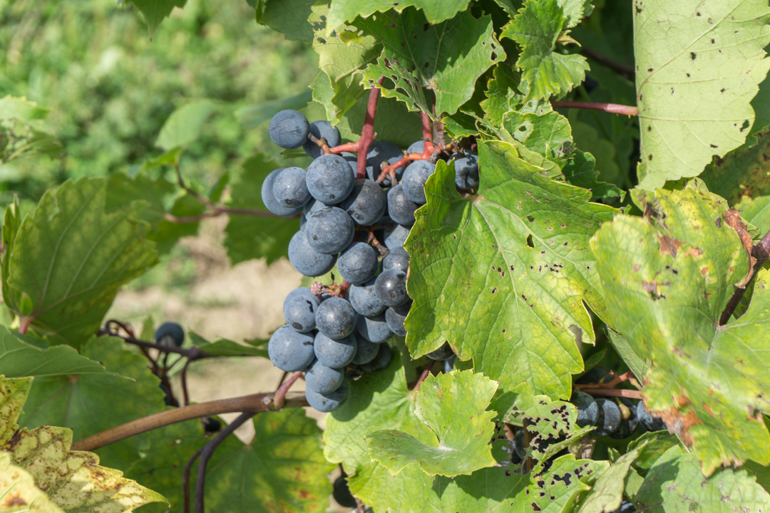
**Question:** Can I get the width of the blue grape at (x=329, y=179)? No need to be exact.
**Answer:** about 16 mm

**Question:** How wide does the hand have to open to take the brown vine branch at (x=185, y=415)? No need to be exact.
**Answer:** about 5 mm

**Question:** Does a 170 mm opening suffice to grasp the green grape leaf at (x=505, y=272) across its width? True or false?
**Answer:** true

**Question:** If I drew a straight line from the brown vine branch at (x=185, y=415) to the green grape leaf at (x=505, y=272), how long would it be? No need to be exact.
**Answer:** about 130 mm

**Question:** Can you tell how far the brown vine branch at (x=185, y=415) is from the camera? No need to be exact.
**Answer:** about 301 mm

**Question:** What depth would a depth sensor at the camera report for the grape cluster at (x=347, y=246)? No need to be exact.
**Answer:** about 275 mm

